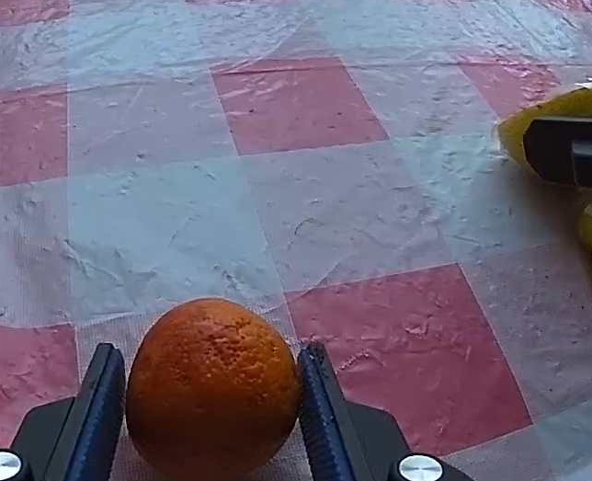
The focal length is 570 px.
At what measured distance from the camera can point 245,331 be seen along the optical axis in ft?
0.36

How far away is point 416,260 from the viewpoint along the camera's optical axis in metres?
0.17

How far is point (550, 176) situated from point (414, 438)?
0.327 feet

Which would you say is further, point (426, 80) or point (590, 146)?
point (426, 80)

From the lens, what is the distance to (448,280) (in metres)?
0.17

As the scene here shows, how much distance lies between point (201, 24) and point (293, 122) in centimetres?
7.9

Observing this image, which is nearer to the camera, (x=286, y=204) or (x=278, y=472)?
(x=278, y=472)

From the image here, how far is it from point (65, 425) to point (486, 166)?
6.78 inches

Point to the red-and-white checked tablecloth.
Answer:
[114, 53]

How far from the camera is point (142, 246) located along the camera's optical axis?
0.524 feet

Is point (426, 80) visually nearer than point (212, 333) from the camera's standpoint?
No

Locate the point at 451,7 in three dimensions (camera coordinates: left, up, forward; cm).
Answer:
(-9.0, 12.7, 29.0)

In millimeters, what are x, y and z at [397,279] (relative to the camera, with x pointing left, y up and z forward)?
(-30, -11, 165)

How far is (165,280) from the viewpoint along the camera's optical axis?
0.504 feet

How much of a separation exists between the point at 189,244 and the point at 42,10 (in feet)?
0.54

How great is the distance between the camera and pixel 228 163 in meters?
0.19

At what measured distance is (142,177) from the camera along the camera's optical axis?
177 millimetres

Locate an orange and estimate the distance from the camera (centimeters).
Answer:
(211,390), 10.1 centimeters

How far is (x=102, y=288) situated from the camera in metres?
0.15
